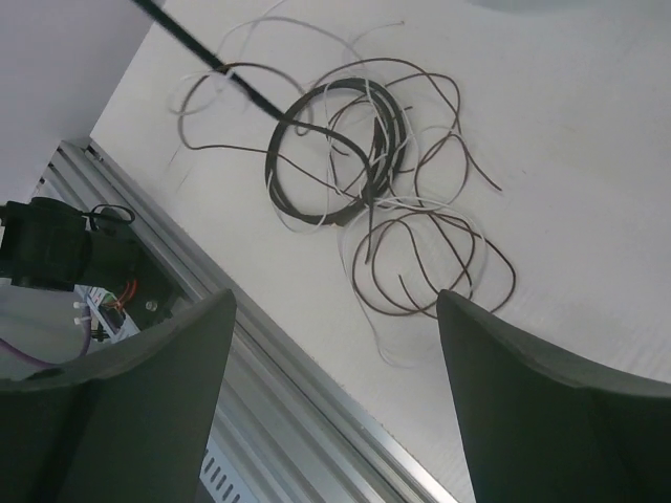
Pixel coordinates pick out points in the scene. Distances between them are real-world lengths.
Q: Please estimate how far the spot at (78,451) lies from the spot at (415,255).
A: 294 mm
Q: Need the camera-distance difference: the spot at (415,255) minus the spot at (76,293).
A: -223 mm
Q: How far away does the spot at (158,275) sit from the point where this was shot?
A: 467 mm
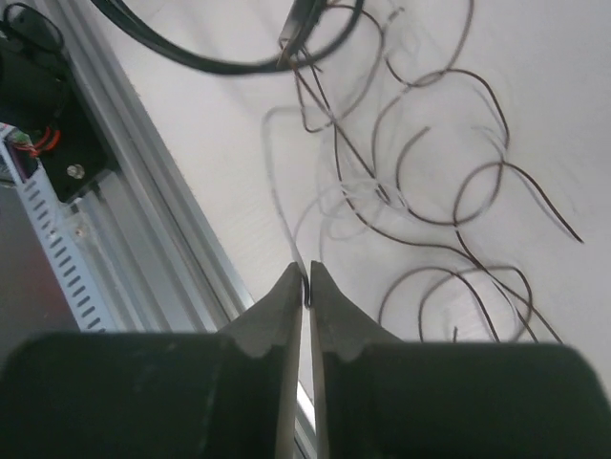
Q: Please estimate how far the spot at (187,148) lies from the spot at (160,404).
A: 318 mm
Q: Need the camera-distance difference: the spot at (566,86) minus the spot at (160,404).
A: 211 mm
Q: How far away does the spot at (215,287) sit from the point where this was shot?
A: 309 mm
